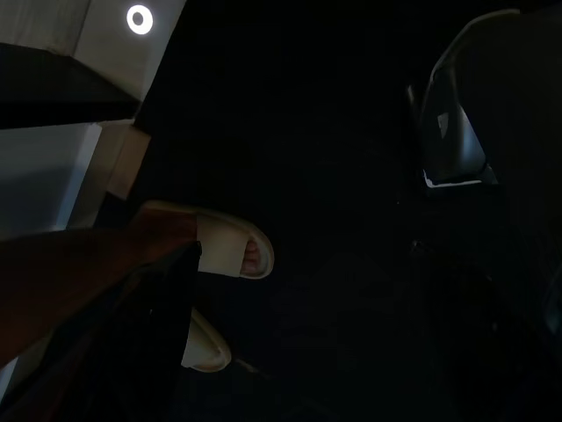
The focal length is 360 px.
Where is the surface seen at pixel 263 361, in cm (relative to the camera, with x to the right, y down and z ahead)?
(-3.5, 26.1, 61.9)

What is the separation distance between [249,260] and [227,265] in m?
0.04

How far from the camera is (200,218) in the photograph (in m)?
0.56

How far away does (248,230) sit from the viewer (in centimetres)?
55.8

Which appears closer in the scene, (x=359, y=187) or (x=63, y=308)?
(x=63, y=308)

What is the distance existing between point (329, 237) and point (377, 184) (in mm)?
109

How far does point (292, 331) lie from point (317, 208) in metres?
0.21

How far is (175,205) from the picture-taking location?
1.901 feet

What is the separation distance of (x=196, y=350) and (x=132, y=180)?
11.81 inches

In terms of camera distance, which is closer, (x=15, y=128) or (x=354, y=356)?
(x=15, y=128)

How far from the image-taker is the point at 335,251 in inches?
22.23

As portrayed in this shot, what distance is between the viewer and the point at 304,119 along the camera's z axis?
53.2 cm

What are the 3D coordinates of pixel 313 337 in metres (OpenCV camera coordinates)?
(0.050, 0.212, 0.599)

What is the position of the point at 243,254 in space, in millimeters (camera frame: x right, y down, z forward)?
(-62, 68, 555)

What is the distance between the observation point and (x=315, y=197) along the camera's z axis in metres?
0.55

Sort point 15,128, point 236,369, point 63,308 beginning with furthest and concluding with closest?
point 236,369
point 15,128
point 63,308

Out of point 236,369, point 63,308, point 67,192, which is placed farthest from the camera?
point 236,369

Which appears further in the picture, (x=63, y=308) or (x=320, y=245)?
(x=320, y=245)

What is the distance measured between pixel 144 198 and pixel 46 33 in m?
0.29

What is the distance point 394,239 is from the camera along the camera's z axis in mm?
548

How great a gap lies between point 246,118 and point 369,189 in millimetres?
215

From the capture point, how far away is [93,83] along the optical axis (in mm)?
530

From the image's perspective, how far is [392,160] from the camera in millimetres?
523
